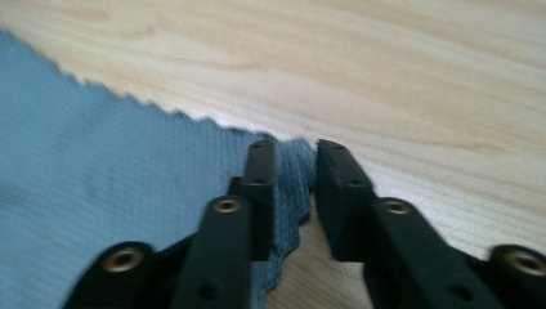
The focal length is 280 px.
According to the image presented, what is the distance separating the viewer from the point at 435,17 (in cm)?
15.2

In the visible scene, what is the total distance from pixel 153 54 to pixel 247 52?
5.0cm

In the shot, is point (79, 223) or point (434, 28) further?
point (434, 28)

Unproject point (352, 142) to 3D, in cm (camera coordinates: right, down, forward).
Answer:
(3.4, -0.5, 12.1)

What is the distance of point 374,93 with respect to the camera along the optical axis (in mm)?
132

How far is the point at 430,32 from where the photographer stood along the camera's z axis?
0.147 m

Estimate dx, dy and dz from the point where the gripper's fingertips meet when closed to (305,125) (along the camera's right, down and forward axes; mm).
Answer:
(6, -19, 13)

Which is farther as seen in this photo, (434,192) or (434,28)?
(434,28)

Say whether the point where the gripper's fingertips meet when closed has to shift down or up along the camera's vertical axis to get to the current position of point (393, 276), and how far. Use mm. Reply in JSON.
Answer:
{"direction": "down", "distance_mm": 19}

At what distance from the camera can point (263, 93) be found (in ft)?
0.439

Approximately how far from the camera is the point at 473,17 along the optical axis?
15.1cm

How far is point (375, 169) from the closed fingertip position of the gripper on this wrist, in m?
0.034

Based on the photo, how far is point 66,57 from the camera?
14.8cm

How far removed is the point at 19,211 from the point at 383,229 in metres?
0.116

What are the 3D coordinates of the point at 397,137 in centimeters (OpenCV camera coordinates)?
(5.4, -0.7, 12.2)

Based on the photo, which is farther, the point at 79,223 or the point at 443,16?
the point at 443,16

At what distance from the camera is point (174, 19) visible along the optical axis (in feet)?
0.516

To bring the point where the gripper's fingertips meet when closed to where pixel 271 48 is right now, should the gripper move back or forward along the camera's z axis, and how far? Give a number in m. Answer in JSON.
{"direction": "forward", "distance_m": 0.034}

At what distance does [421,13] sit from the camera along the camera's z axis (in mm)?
154

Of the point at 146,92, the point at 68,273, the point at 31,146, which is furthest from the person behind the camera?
the point at 146,92

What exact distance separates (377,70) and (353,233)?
0.094m

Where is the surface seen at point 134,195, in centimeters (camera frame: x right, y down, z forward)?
(-4.8, 1.4, 9.6)

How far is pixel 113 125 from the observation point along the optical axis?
11.3cm

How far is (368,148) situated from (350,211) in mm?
54

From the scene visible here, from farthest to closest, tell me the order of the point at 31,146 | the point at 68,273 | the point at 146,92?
the point at 146,92 → the point at 31,146 → the point at 68,273

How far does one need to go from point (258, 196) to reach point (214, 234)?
0.017 meters

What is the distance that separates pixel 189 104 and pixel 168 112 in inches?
0.51
